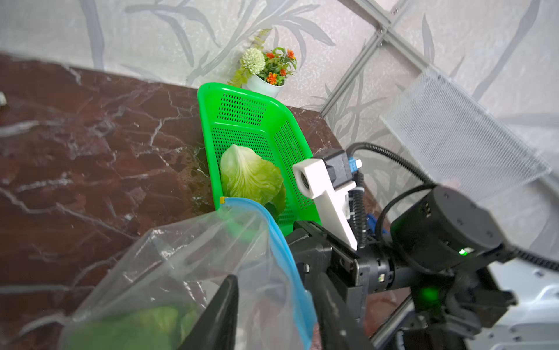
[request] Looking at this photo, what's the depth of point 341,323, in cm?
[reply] 6.5 centimetres
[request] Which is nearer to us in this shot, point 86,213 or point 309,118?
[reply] point 86,213
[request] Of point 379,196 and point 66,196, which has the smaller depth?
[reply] point 66,196
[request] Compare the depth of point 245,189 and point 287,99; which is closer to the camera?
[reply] point 245,189
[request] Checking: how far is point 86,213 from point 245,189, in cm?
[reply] 24.5 centimetres
